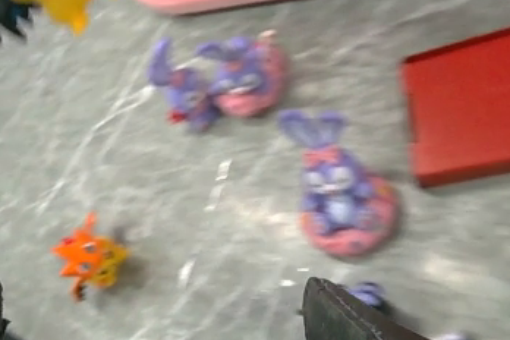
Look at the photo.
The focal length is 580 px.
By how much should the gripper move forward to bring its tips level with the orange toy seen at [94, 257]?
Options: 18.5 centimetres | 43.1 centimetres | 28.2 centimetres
18.5 centimetres
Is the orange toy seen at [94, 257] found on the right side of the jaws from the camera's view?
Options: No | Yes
No
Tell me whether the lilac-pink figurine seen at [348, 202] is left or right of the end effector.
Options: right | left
right
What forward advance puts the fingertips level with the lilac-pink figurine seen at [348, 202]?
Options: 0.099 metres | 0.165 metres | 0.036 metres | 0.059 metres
0.165 metres
